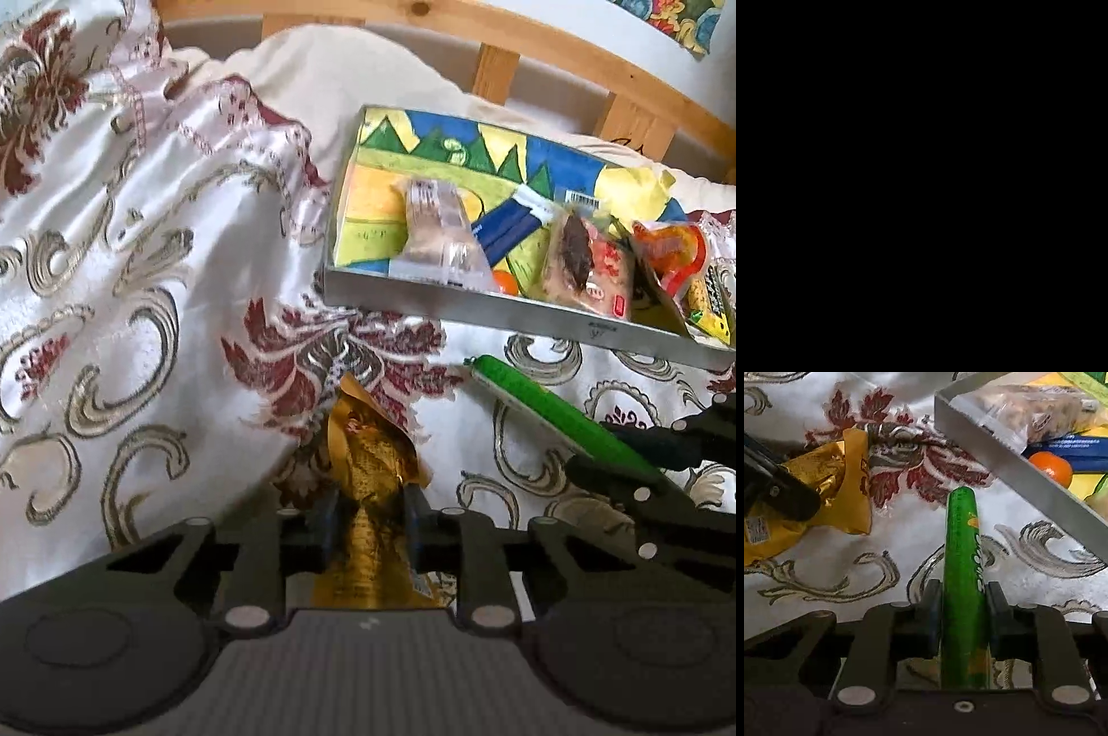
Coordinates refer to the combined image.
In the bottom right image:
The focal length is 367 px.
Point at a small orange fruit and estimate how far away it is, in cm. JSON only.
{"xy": [1051, 468], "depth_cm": 23.7}
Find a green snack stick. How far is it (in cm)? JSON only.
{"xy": [962, 557], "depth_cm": 15.0}
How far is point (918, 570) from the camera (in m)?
0.202
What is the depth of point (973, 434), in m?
0.261
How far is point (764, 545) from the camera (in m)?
0.165
